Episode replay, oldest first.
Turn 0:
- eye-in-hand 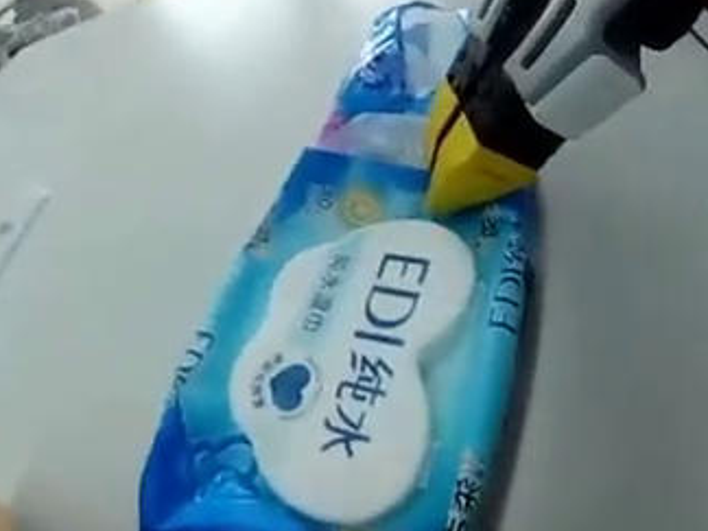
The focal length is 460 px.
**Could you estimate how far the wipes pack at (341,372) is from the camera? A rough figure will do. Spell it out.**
fifteen centimetres

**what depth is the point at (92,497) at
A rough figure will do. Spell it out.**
sixteen centimetres

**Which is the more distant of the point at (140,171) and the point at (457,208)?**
the point at (140,171)

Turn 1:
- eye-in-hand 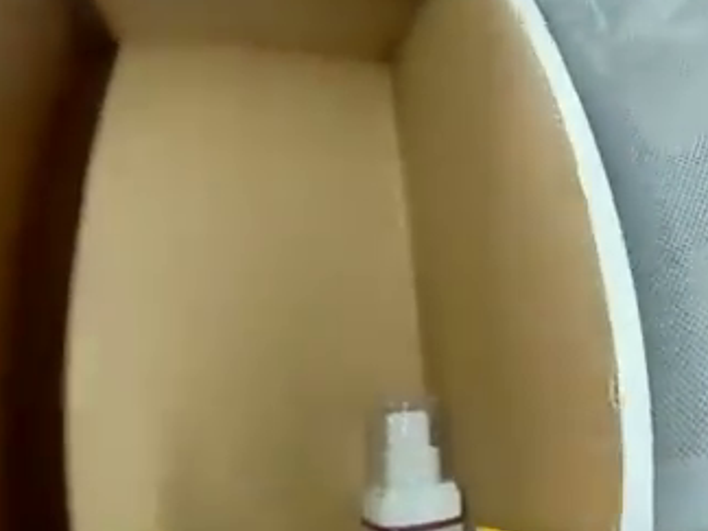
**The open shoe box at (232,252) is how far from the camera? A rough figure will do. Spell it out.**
sixteen centimetres

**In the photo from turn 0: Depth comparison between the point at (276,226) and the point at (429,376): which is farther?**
the point at (276,226)

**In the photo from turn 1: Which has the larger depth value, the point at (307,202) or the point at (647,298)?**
the point at (647,298)

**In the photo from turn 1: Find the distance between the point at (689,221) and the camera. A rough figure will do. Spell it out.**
twenty-three centimetres

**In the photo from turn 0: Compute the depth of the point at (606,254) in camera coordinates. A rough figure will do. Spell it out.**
nineteen centimetres

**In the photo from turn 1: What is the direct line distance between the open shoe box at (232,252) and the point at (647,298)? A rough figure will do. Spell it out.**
twenty-four centimetres

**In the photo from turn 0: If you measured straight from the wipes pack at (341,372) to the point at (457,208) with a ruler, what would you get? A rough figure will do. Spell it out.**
eight centimetres

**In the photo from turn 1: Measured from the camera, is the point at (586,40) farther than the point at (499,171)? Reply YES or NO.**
YES

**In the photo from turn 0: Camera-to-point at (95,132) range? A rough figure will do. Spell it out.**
thirty-five centimetres

